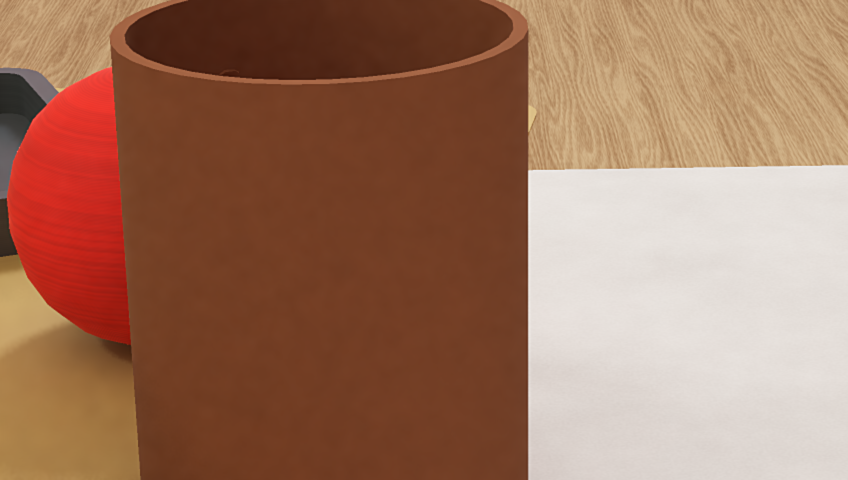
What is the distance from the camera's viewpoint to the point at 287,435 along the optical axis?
422 mm

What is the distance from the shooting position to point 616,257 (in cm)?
62.9

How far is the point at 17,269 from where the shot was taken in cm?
62.5

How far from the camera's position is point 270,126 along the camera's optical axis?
1.312 feet

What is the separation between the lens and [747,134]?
3.633 m

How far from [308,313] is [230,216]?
2.4 centimetres

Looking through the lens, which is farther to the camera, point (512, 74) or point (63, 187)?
point (63, 187)

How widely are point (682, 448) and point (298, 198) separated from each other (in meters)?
0.145

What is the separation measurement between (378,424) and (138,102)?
3.12 inches

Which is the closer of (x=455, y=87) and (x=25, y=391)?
(x=455, y=87)

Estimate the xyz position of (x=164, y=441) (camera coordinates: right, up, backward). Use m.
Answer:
(-0.054, -0.042, -0.439)

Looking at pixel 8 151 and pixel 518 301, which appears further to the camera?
pixel 8 151

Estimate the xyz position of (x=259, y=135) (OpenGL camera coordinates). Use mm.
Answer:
(-31, 20, -401)

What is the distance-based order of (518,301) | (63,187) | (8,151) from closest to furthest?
(518,301)
(63,187)
(8,151)

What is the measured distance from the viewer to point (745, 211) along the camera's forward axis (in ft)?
2.186

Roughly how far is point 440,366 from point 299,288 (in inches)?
1.35

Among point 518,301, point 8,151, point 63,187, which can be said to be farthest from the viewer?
point 8,151

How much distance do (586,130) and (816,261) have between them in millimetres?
3058

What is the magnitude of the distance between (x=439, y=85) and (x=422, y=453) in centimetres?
7.6

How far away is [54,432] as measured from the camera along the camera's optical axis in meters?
0.518

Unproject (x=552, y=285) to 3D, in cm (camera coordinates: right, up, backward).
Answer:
(3.7, -1.3, -60.9)

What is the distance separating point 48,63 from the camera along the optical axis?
4153mm

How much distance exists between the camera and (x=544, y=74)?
401.5 cm
